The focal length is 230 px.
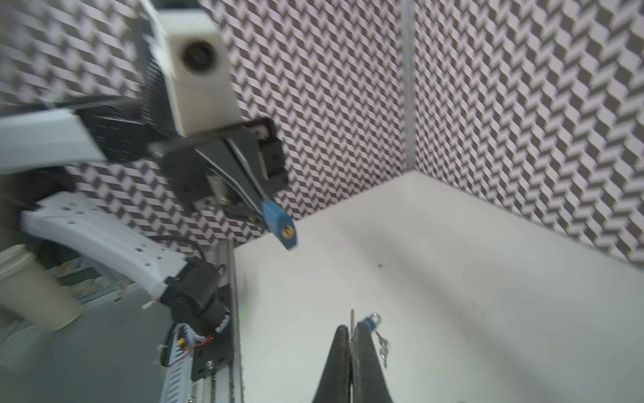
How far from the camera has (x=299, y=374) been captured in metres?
0.07

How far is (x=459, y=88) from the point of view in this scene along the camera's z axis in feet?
2.10

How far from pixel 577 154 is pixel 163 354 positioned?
91.3 cm

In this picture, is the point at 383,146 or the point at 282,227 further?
the point at 383,146

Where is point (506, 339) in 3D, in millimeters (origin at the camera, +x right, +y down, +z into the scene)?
(252, 185, 355)

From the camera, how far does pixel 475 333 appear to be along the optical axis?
37.0cm

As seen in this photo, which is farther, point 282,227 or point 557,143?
point 557,143

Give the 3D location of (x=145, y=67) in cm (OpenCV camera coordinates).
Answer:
(-16.4, -11.2, 18.1)

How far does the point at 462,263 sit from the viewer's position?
49.0cm

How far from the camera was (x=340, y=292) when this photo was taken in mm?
483

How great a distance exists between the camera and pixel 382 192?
796 mm

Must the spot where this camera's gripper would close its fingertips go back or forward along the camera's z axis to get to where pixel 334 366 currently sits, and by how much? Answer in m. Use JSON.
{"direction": "back", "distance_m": 0.026}

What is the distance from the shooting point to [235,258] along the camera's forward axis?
0.64 meters

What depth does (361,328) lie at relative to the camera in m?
0.09

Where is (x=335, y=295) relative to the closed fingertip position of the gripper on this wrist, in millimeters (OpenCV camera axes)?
(-23, 112, 385)

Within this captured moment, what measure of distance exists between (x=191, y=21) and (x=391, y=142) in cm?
81.2

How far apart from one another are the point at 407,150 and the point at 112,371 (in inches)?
39.73

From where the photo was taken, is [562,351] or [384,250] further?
[384,250]

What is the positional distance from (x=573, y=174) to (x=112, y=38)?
100.1 centimetres

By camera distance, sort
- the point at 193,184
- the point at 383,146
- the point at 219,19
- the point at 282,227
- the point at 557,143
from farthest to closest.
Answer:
the point at 383,146 → the point at 219,19 → the point at 557,143 → the point at 193,184 → the point at 282,227

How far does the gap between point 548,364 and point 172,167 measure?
0.51 m

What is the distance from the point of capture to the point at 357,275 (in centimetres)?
51.1

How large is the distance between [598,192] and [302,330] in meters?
0.64

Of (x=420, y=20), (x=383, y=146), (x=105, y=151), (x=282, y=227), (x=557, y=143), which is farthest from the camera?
(x=383, y=146)

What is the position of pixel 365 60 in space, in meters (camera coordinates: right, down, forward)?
(0.061, -0.461, 0.714)

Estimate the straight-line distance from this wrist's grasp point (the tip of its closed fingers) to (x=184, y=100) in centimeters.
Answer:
18.6

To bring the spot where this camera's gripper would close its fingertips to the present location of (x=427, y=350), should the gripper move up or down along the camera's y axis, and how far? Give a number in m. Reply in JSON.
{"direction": "down", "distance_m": 0.155}
